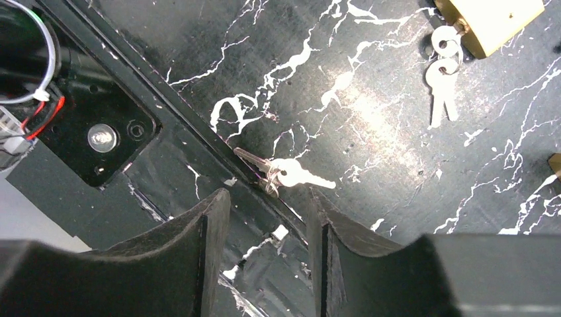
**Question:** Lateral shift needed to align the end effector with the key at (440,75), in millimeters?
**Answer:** My estimate is 120 millimeters to the right.

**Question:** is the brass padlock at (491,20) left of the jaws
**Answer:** no

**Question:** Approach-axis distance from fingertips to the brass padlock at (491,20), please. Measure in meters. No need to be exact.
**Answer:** 0.10 meters more.

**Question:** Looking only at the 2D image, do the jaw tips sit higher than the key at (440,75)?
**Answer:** No.

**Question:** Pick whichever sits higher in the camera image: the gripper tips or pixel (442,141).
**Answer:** Pixel (442,141) is higher in the camera image.

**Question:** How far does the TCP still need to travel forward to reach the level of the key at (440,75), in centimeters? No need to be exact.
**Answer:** The key at (440,75) is 9 centimeters ahead.

